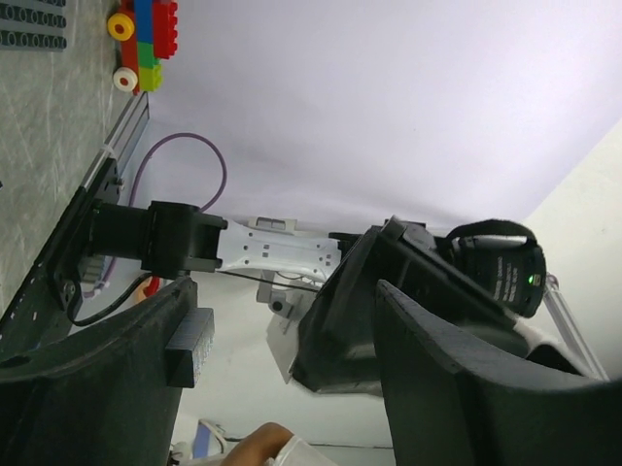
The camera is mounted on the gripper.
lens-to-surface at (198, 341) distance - 124 millimeters
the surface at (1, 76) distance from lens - 290 millimeters
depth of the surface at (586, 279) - 1232 millimeters
